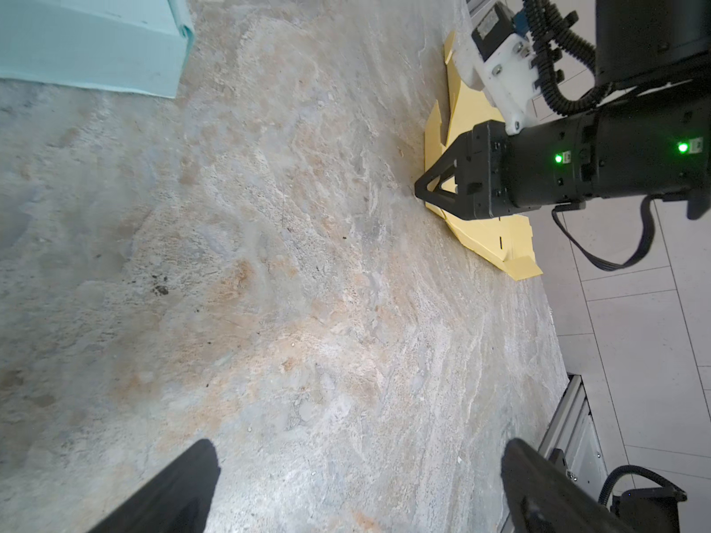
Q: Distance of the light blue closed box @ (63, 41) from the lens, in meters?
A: From the viewpoint of this photo, the light blue closed box @ (63, 41) is 0.137 meters away.
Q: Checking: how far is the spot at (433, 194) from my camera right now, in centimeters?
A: The spot at (433, 194) lies at roughly 30.6 centimeters from the camera.
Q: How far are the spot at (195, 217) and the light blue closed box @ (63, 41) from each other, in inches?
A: The distance of the spot at (195, 217) from the light blue closed box @ (63, 41) is about 3.3 inches.
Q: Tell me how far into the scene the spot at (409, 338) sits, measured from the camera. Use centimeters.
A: The z-distance from the camera to the spot at (409, 338) is 27.9 centimeters.
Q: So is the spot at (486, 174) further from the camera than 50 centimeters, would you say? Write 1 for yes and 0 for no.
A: 0
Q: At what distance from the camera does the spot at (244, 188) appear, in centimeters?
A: The depth of the spot at (244, 188) is 20.2 centimeters.
